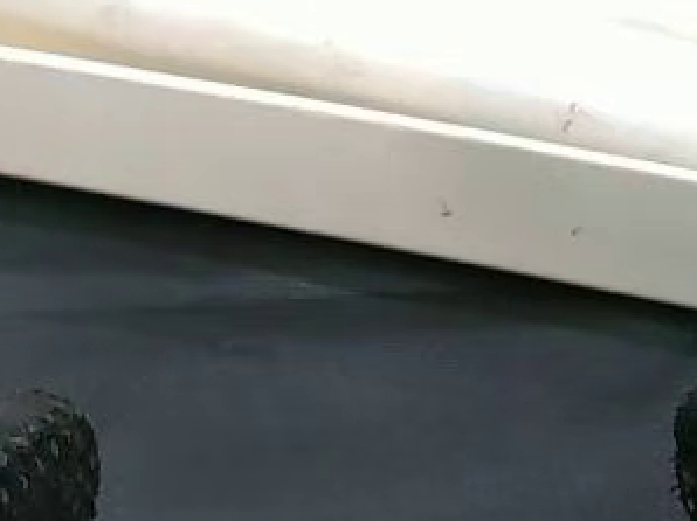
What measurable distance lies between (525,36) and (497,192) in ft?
0.122

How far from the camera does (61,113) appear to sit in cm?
22.0

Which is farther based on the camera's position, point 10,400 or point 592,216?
point 592,216

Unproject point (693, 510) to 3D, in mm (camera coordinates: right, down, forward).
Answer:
(36, 26, 98)

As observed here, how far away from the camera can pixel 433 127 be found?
0.206 m

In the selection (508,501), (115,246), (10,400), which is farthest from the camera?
(115,246)

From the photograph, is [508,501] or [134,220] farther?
[134,220]

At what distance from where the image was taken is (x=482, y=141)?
20.6 centimetres

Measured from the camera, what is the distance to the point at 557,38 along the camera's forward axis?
0.218m

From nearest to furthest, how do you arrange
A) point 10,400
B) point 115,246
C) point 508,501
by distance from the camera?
point 10,400, point 508,501, point 115,246

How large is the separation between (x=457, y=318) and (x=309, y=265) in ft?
0.128

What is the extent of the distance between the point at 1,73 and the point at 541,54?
12.1 cm

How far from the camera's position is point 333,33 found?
8.80 inches

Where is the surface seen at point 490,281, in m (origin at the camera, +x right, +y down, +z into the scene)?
(0.036, 0.006, 0.246)

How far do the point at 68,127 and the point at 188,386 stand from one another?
6.7 centimetres

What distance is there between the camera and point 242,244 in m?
0.242

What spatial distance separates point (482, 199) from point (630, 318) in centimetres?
5.7

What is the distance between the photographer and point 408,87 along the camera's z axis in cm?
21.9

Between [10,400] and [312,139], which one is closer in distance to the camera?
[10,400]

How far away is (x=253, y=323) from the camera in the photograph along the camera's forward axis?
22.3cm

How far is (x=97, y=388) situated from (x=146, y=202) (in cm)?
6.2

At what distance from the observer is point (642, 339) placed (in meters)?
0.236

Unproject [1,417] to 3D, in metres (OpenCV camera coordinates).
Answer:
(-0.031, 0.014, 0.083)
